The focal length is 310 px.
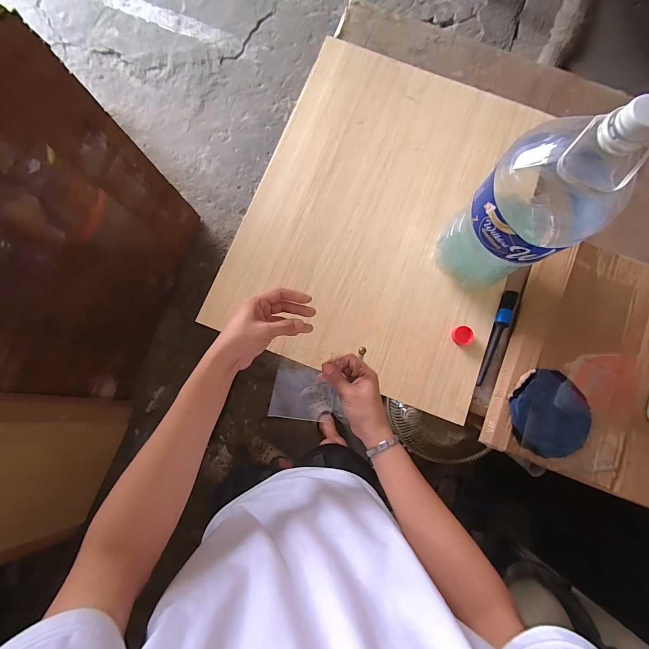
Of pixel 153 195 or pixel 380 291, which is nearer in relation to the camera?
pixel 380 291

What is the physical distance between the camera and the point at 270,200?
717 millimetres

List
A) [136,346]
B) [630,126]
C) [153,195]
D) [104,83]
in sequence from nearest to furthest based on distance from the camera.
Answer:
[630,126]
[153,195]
[136,346]
[104,83]

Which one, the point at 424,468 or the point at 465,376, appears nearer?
the point at 465,376

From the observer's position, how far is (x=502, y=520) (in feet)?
4.04

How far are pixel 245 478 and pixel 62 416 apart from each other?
87.8 cm

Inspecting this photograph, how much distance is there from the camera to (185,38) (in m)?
1.64

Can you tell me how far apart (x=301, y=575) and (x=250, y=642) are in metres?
0.07

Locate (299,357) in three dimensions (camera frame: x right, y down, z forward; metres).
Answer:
(-0.053, 0.069, 0.655)

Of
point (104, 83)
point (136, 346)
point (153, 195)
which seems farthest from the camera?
point (104, 83)

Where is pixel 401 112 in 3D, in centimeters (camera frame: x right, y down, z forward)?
(18.9, -51.8, 76.0)

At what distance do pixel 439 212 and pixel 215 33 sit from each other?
5.964 ft

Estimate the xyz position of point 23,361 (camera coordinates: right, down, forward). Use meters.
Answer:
(-0.885, 0.109, 0.915)

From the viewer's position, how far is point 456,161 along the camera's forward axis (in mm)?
749

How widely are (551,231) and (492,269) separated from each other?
0.11 meters

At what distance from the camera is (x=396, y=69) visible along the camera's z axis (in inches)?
30.48

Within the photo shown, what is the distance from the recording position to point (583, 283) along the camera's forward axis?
66.3 cm

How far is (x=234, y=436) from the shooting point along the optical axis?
4.314 feet

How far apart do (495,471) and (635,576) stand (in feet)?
2.10

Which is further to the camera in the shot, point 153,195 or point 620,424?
point 153,195

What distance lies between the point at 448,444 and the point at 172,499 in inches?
35.20

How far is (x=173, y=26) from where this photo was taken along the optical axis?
1647 millimetres

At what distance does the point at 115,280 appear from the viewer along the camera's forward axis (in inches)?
45.49
